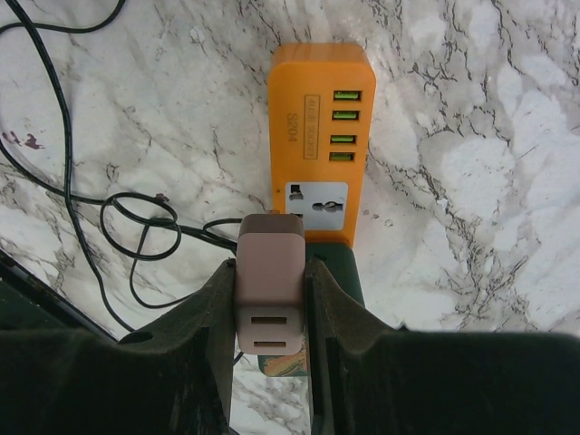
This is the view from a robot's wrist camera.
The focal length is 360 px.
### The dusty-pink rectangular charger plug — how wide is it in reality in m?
0.024 m

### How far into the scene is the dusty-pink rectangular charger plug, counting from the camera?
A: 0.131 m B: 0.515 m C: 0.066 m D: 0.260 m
A

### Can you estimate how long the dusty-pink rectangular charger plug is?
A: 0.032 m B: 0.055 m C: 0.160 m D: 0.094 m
B

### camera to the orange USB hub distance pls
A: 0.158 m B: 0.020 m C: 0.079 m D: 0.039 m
A

